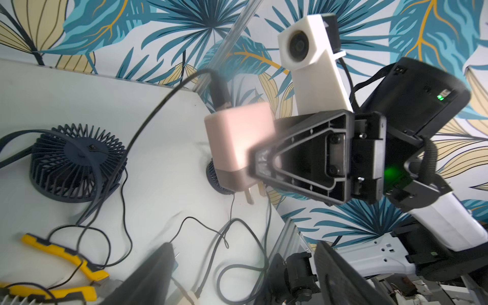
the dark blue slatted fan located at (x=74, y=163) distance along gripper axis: 0.179 m
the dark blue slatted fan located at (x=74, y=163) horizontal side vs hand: left
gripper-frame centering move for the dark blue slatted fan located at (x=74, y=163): left: 0.278 m, down: 0.055 m
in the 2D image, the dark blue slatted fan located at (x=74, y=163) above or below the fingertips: above
